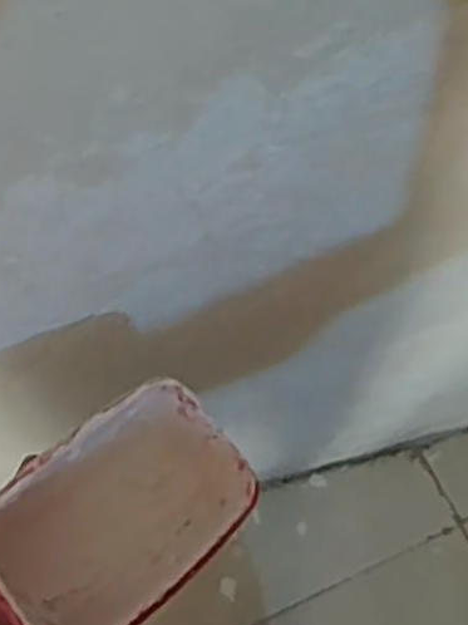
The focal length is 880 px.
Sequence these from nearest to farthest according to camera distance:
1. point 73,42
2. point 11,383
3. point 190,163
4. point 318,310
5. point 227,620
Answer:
point 73,42, point 190,163, point 11,383, point 318,310, point 227,620

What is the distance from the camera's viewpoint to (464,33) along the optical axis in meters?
0.446

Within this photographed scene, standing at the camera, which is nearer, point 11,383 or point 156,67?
point 156,67

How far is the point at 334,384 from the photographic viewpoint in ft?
3.583

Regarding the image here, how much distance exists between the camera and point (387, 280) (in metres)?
0.794

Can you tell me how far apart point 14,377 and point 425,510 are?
1.084m

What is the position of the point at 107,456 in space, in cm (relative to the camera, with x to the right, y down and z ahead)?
(-8.2, 9.1, 57.1)

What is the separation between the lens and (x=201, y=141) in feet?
1.524

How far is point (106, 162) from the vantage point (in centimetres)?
44.8

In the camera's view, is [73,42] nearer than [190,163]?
Yes

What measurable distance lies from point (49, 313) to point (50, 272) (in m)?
0.074

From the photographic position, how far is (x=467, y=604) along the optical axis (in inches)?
60.78

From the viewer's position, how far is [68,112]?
0.395m

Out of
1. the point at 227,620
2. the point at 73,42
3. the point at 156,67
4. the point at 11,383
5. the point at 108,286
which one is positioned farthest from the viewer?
the point at 227,620

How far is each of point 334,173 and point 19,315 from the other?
237 mm

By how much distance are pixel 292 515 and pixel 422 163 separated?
113.3 centimetres

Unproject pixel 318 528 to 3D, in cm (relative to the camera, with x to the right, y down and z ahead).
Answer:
(14.3, 37.4, 161.3)

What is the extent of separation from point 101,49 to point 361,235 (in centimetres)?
35.2

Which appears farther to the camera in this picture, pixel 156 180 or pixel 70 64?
pixel 156 180

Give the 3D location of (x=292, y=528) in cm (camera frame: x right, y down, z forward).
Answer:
(9.9, 37.4, 161.0)

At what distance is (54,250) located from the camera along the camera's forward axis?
0.518 m

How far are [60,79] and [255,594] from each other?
1296mm

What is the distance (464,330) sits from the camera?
1032 millimetres
